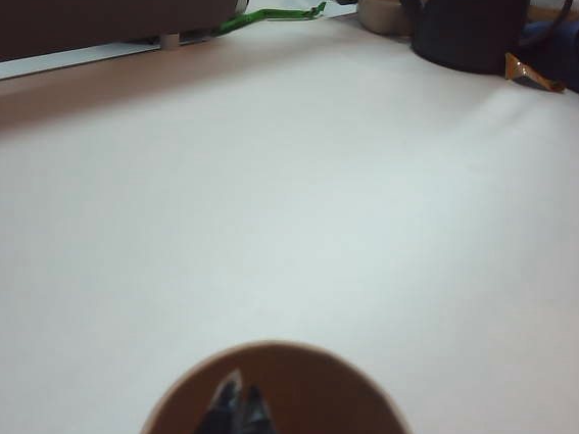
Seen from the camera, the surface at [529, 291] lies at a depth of 0.32 m.
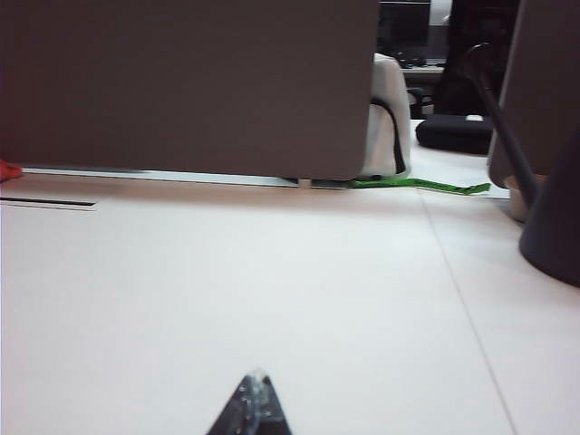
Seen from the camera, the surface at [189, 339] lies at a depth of 0.37 m.
